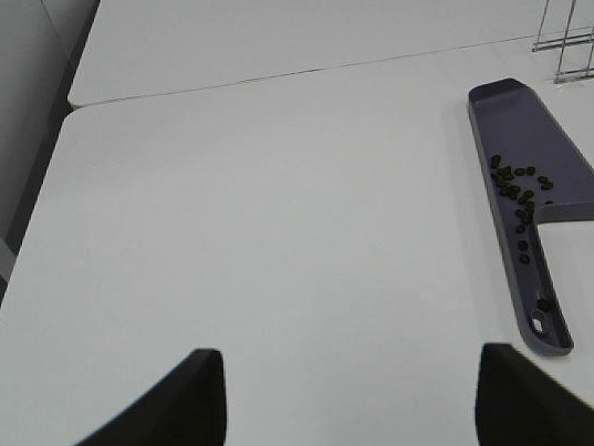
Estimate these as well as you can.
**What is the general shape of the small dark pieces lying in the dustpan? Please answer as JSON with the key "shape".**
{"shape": "oval"}

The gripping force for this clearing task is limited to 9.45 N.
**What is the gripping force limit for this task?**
The gripping force limit is 9.45 N.

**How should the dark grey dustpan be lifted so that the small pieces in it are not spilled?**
Slowly, keeping it level.

**Tell the distance of the fingers tips to the dustpan at pixel x=538, y=188.**
17.1 inches

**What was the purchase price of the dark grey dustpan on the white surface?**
The price of the dustpan cannot be determined from the photo.

